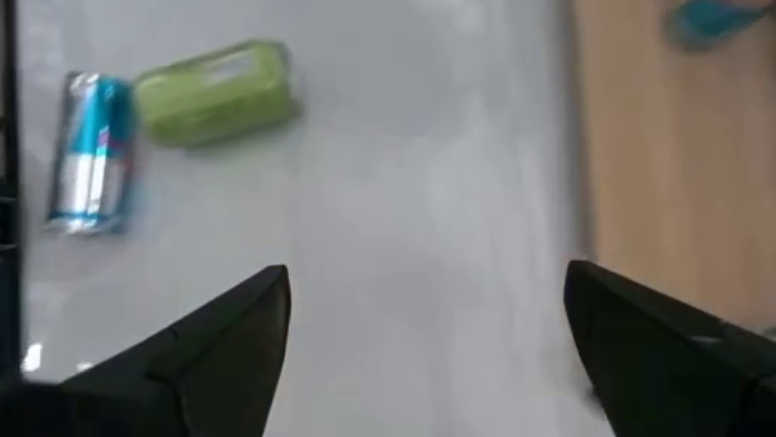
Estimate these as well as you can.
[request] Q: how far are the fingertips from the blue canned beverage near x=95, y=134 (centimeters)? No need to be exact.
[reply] 38
